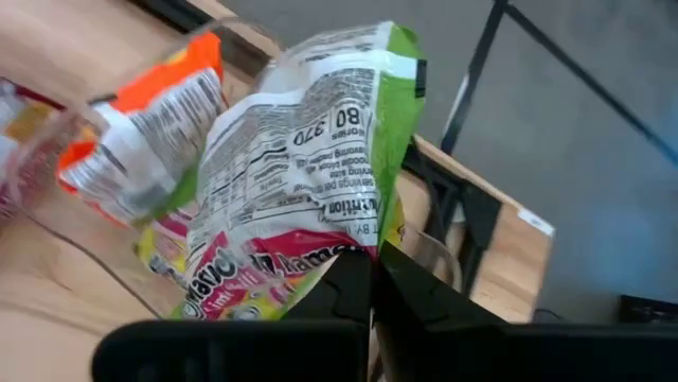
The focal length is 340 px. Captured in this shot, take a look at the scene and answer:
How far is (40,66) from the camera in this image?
0.850ft

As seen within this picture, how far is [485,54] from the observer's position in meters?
1.63

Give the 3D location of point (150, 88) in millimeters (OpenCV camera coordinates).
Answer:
(-99, -55, 180)

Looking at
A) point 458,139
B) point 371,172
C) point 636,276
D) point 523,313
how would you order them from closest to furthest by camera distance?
1. point 371,172
2. point 523,313
3. point 458,139
4. point 636,276

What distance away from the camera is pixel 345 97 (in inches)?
4.06

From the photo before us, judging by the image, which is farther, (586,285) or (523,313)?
(586,285)

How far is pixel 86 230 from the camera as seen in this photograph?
0.857ft

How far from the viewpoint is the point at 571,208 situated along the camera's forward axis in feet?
5.72

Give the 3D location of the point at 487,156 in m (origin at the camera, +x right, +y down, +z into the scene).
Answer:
(0.680, -0.167, 1.569)

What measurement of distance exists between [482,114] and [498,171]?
274 mm

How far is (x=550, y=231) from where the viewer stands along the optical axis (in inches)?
18.35

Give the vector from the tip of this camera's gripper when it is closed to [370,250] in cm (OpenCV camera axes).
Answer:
(-0.2, -0.3, -1.9)

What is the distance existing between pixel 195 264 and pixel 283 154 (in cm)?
5.7

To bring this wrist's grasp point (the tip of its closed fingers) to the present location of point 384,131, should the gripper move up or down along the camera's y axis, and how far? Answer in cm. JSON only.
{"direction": "up", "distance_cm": 3.7}

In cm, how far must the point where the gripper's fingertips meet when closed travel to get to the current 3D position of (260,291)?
4.4

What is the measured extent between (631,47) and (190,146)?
2820 millimetres

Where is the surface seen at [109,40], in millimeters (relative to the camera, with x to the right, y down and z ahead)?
(-187, -124, 278)

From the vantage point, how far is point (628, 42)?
2.10m

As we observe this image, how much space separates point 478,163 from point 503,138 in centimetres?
21.0

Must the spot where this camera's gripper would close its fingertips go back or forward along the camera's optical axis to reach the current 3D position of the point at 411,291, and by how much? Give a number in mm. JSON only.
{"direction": "back", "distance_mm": 41}

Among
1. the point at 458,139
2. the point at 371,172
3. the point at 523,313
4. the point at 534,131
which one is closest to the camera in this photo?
the point at 371,172

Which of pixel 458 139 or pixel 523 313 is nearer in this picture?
pixel 523 313

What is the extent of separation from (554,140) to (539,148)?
0.409ft

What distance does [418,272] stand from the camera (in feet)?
0.26

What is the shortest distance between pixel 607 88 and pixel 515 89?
74.5cm

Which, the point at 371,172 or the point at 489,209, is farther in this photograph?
the point at 489,209

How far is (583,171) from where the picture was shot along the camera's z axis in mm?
1804
